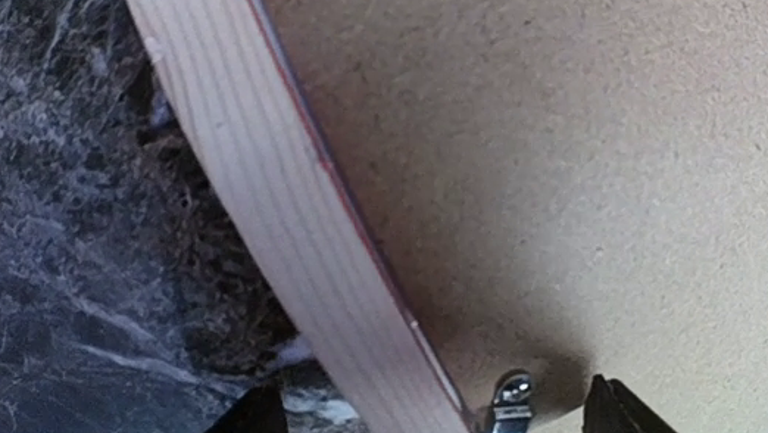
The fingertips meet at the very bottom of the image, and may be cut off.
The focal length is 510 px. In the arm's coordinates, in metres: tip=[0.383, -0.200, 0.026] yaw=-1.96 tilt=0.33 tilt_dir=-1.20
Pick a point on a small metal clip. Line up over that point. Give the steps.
Small metal clip: at (511, 411)
Spot straight below the gripper: (427, 390)
Gap right in the picture ~ 0.019 m
Gap up in the picture ~ -0.009 m
Picture right, in the arm's axes = (cos(yaw), sin(yaw)) = (cos(-1.96), sin(-1.96)) = (-0.379, -0.925)
Picture up, in the arm's axes = (-sin(yaw), cos(yaw)) = (0.925, -0.379)
Move = gap right * picture right + gap up * picture up = 0.019 * (-0.379, -0.925) + (-0.009) * (0.925, -0.379) = (-0.016, -0.014) m
Target = tip + move = (0.383, -0.200) + (-0.016, -0.014) = (0.367, -0.214) m
Length of the move = sqrt((-0.016)**2 + (-0.014)**2) = 0.021 m
Lined up to begin with (within 0.02 m)? 0.021 >= 0.02, so no
